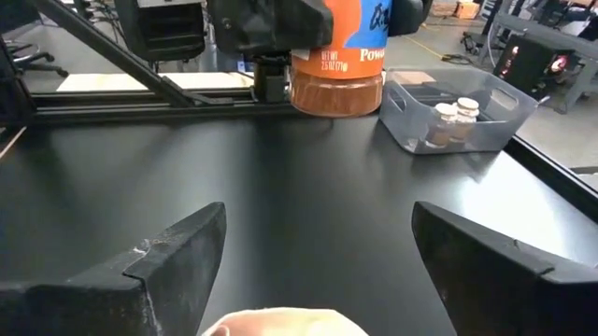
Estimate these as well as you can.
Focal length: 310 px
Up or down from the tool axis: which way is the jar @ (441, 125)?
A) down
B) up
A
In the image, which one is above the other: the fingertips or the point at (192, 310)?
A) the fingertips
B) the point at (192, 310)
A
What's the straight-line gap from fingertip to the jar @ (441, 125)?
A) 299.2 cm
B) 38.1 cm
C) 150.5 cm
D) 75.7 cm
B
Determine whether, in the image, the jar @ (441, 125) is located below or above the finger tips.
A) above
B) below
A
